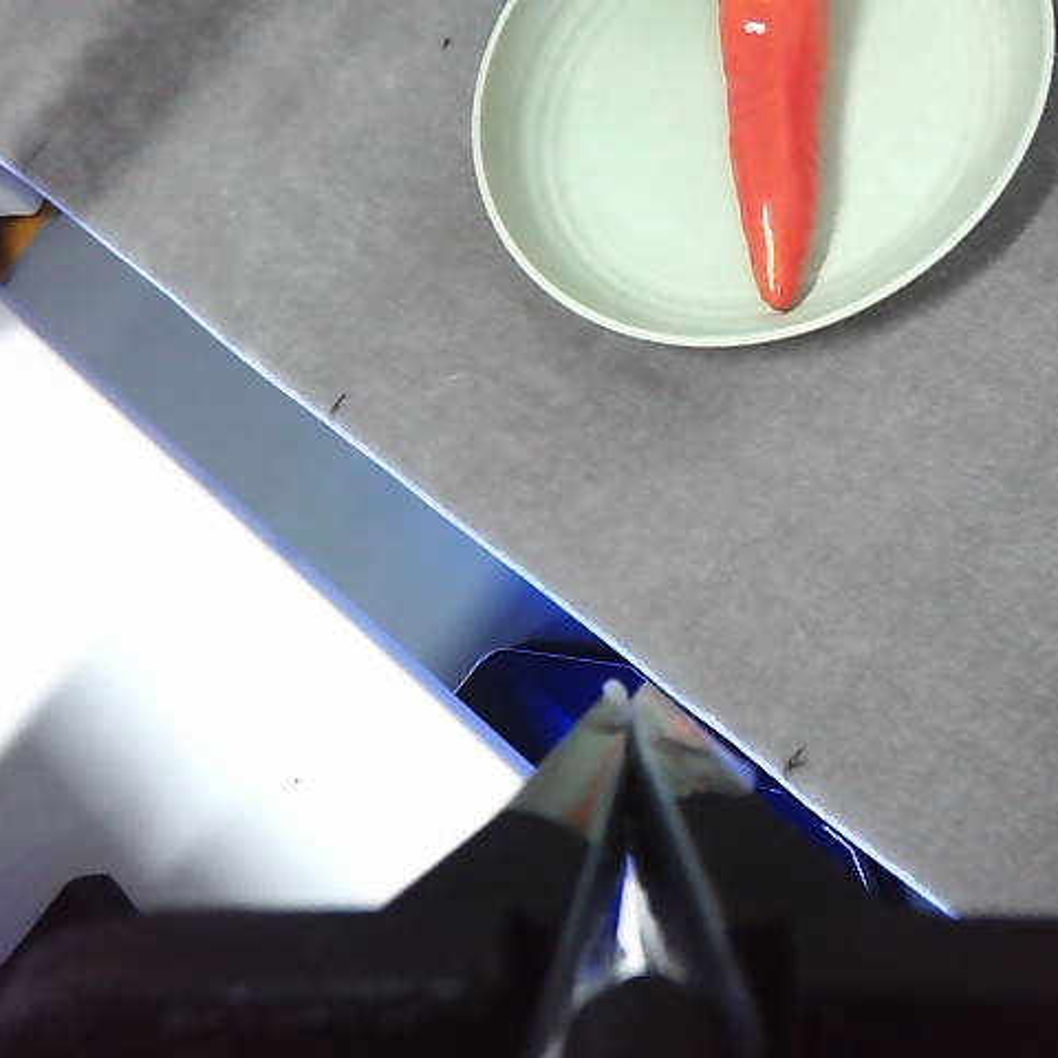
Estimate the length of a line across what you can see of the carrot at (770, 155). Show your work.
Actual size ≈ 2.9 cm
Edges: (730, 155), (816, 155)
Size in pixels = 816 − 730 = 86 px
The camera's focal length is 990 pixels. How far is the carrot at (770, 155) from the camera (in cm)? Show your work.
Depth = focal length × actual size ÷ size in pixels = 990 × 2.9 ÷ 86 = 33.4 cm
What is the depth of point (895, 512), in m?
0.315
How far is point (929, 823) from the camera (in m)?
0.292
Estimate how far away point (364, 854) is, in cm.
34.0
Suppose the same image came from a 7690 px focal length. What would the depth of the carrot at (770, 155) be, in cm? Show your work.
Depth = focal length × actual size ÷ size in pixels = 7690 × 2.9 ÷ 86 = 259.3 cm
